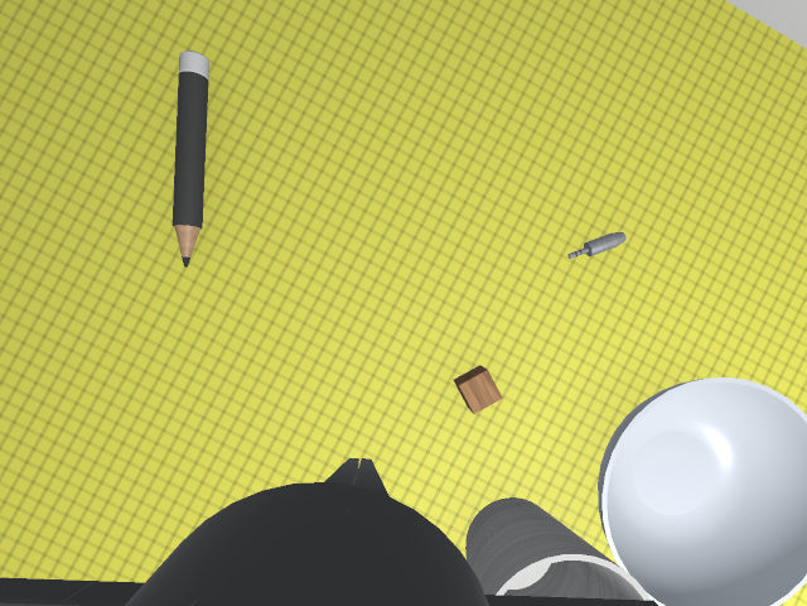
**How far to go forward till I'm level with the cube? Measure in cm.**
12.2 cm.

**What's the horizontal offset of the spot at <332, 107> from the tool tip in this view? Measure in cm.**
3.0 cm left.

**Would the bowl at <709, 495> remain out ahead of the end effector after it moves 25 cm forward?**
Nope.

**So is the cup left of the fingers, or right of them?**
Right.

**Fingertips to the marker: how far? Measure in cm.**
22.3 cm.

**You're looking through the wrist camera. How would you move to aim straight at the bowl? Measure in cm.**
22.6 cm right, then 7.4 cm down.

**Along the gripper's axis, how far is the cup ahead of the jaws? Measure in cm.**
6.9 cm.

